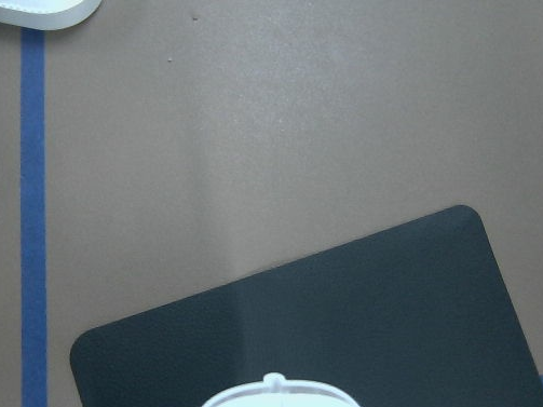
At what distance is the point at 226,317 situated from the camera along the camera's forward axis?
0.729 ft

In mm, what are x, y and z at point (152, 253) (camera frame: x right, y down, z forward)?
(-53, 22, 220)

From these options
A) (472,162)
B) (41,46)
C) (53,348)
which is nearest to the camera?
(53,348)

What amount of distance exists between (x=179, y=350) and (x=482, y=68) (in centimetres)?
21.8

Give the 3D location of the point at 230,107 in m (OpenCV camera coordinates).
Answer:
(-0.020, -0.046, 0.243)

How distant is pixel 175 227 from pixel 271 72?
9.1 centimetres

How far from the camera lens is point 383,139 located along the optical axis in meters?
0.26

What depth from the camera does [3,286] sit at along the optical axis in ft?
0.66

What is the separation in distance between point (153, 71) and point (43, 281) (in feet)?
0.35

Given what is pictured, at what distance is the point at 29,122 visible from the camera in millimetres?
218

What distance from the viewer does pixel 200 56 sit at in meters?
0.24

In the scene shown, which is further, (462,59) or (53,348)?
(462,59)

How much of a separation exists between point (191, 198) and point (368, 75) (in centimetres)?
11.3

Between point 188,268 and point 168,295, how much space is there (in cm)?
1.5

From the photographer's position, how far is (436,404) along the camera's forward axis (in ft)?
0.78

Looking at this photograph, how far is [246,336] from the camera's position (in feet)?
0.73

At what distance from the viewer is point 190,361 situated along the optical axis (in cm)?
21.5

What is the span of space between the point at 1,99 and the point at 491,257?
24.7 centimetres

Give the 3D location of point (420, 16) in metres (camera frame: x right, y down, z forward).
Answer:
(0.080, -0.101, 0.280)

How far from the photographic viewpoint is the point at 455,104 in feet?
0.90

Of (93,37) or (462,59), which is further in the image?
(462,59)

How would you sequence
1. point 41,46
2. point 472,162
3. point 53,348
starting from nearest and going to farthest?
point 53,348 < point 41,46 < point 472,162

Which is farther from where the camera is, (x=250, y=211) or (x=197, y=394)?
(x=250, y=211)
